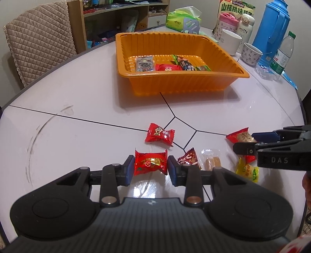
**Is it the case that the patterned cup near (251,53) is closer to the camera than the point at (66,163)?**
No.

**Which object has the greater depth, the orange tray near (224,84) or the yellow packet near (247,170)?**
The more distant is the orange tray.

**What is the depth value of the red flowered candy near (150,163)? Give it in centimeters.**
14.9 cm from the camera.

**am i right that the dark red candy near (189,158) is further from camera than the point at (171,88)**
No.

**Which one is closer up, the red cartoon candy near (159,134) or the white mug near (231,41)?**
the red cartoon candy

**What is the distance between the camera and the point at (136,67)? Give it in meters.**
I'd estimate 0.301 m.

